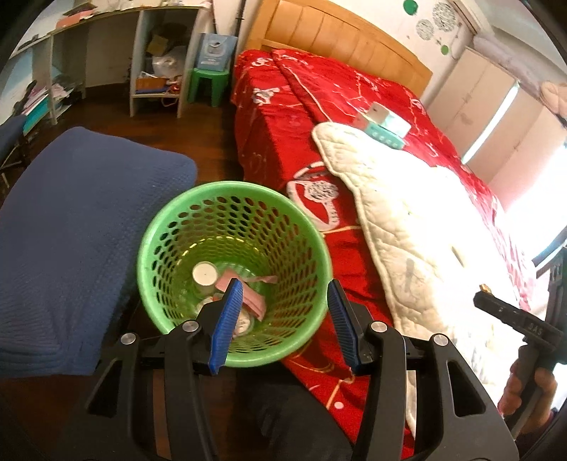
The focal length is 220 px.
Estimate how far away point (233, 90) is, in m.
1.112
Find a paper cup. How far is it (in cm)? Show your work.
Position in the image: (205, 274)
Edge pixels: (201, 261), (210, 295)
Apparent span = √((210 − 201)² + (295 − 261)²) = 35 px
Real span ≈ 7.0 cm
Distance = focal length × real span / apparent span = 220 × 7.0 / 35 = 44.0 cm
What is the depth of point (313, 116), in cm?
56.9
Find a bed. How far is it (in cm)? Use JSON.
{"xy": [284, 117], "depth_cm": 58.4}
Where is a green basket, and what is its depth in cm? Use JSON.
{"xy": [234, 199], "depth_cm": 35.7}
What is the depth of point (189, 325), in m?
0.074
